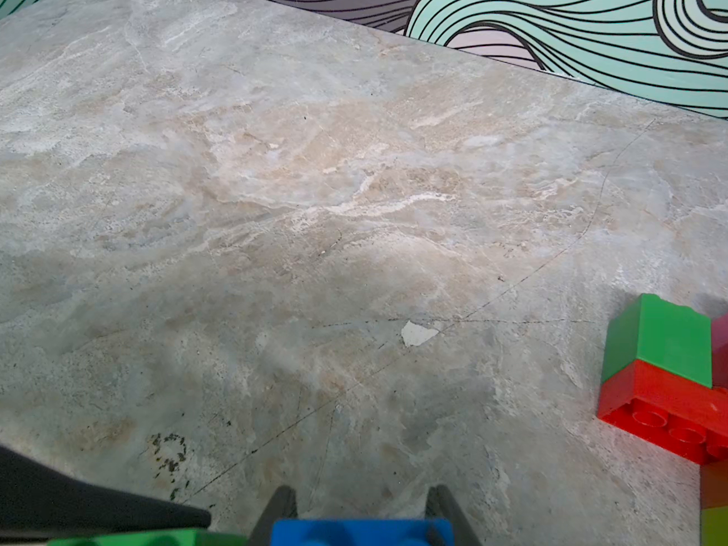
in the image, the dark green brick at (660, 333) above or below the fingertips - above
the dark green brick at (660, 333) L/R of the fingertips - right
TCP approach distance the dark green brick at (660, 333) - 9.3 centimetres
